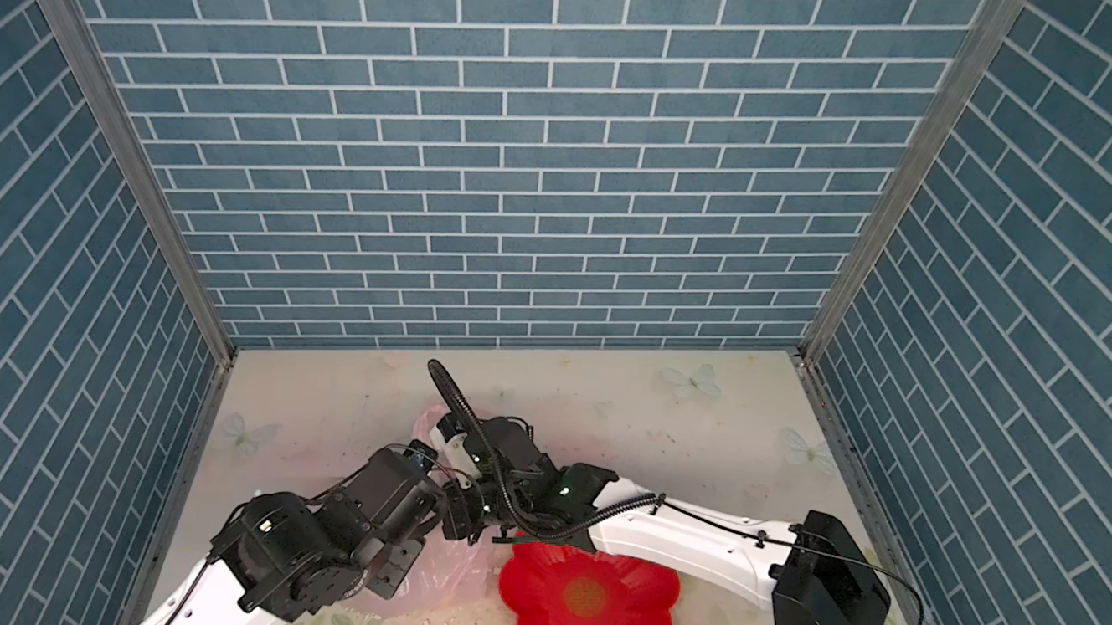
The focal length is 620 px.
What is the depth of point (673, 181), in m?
0.990
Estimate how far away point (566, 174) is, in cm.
98.3
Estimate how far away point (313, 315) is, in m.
1.209
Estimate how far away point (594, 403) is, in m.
1.158
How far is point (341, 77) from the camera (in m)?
0.867
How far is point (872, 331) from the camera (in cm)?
108.8
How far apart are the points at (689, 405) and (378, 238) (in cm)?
64.6
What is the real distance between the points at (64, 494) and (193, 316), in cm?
46.2
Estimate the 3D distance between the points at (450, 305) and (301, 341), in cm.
32.8
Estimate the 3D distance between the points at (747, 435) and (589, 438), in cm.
28.5
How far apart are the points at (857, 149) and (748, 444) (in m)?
0.503
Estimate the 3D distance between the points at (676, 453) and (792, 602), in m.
0.641
